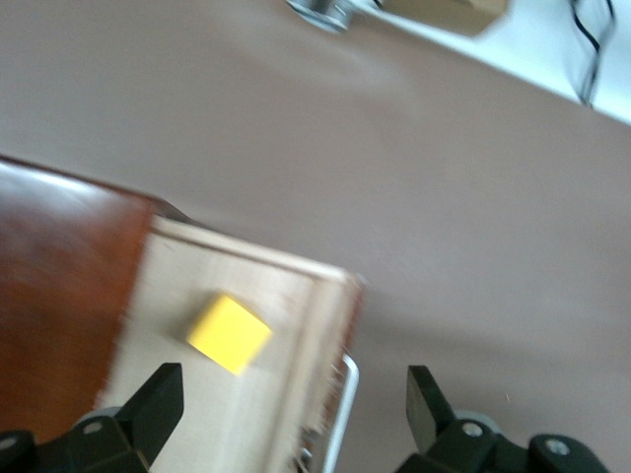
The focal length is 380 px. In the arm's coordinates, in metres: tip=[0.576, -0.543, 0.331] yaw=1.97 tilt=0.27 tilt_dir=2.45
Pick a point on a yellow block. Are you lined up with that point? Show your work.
Yellow block: at (229, 334)
Spot straight below the gripper: (257, 314)
Error right in the picture ≈ -0.026 m
Error up in the picture ≈ -0.015 m
Picture right, in the arm's axes = (cos(yaw), sin(yaw)) = (cos(1.97), sin(1.97)) = (-0.389, 0.921)
Picture up, in the arm's axes = (-sin(yaw), cos(yaw)) = (-0.921, -0.389)
Move = error right × picture right + error up × picture up = -0.026 × (-0.389, 0.921) + (-0.015) × (-0.921, -0.389) = (0.024, -0.018) m
Goal = tip + move = (0.576, -0.543) + (0.024, -0.018) = (0.600, -0.561) m
Distance to move = √(0.024² + (-0.018)²) = 0.030 m
Lined up (within 0.02 m)? 0.030 ≥ 0.02, so no
